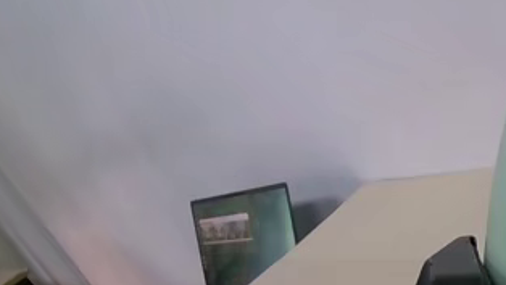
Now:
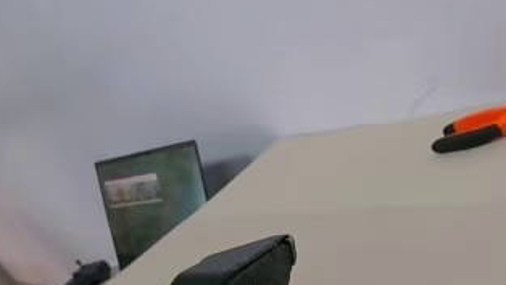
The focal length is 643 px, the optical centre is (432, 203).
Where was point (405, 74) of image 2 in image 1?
[493, 123]
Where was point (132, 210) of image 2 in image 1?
[224, 247]
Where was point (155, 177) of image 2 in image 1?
[247, 217]
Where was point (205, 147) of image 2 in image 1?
[295, 189]
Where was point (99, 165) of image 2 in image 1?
[194, 203]
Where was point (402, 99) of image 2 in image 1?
[489, 146]
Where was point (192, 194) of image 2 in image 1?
[282, 234]
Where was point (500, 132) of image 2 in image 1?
out of view
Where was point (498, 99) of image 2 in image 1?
out of view
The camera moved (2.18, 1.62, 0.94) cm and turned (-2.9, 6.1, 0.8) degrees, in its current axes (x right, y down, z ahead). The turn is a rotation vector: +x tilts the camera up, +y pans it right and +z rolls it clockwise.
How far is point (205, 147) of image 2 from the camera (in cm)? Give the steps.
In image 1: (295, 189)
Lens distortion: small
With the camera's turn undone = (295, 189) rotated by (2.9, -6.1, -0.8) degrees = (221, 158)
Shift in x = 221 - 205 = 16 px
Pixels from centre = 221 - 432 = -211 px
Depth = (focal length * move right - pixels from centre * move ahead) / shift = (643 * 2.18 - (-211) * 0.94) / 16 = (1401.74 - (-198.34)) / 16 = 1600.08 / 16 = 100.0 cm
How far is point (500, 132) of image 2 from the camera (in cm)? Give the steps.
In image 1: out of view, so can't triangulate
Depth ~ 62.2 cm
